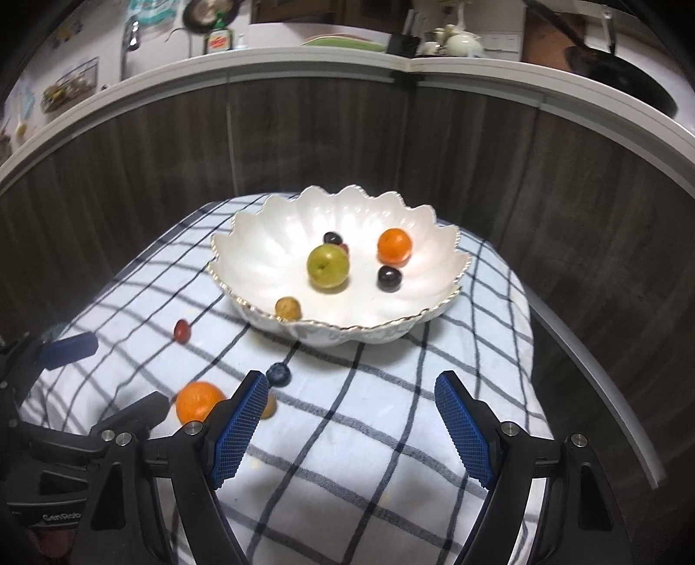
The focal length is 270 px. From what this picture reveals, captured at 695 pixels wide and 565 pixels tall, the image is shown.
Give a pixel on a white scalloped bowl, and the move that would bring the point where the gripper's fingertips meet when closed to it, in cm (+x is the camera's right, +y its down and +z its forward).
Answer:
[259,255], offset (-11.8, -9.3, 19.9)

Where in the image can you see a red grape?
[182,331]

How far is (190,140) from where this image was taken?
424mm

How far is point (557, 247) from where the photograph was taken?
0.334 metres

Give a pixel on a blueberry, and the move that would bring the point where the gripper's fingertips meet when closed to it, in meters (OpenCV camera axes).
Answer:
(279, 373), offset (-0.061, 0.025, 0.083)

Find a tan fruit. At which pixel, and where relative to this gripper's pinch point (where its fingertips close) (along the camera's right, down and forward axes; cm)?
(288, 307), offset (-6.0, -3.0, 12.0)

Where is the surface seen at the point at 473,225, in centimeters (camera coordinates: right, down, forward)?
(25.5, -15.5, 50.2)

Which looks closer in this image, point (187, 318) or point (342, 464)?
point (342, 464)

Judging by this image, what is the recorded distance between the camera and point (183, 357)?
226 millimetres

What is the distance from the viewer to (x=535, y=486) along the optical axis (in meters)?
0.139

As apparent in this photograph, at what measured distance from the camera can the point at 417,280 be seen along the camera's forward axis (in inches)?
12.30

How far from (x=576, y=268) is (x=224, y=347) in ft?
1.613

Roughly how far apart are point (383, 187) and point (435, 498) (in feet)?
2.404

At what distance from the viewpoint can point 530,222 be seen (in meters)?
0.371

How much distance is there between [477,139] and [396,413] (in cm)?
50.2

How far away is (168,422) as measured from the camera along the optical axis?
0.172 metres

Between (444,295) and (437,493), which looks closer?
(437,493)

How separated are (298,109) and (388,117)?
0.235 metres

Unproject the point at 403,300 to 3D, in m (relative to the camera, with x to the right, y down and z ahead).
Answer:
(0.058, 0.000, 0.292)

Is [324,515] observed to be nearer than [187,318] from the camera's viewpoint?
Yes

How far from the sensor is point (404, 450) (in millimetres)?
177

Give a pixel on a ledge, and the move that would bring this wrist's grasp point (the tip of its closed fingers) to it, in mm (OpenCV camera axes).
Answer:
(564,335), offset (363, 25, 220)
